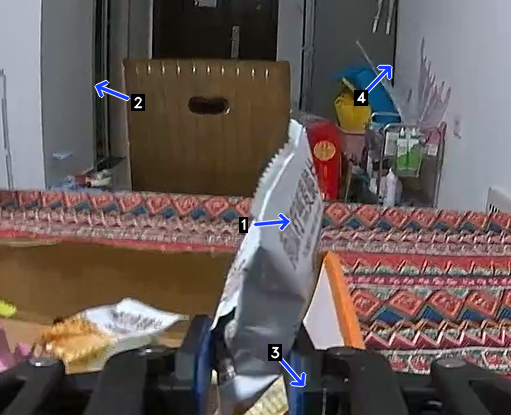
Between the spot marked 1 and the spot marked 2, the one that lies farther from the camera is the spot marked 2.
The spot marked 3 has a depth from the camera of 9.7 centimeters.
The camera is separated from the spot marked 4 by 291.2 centimeters.
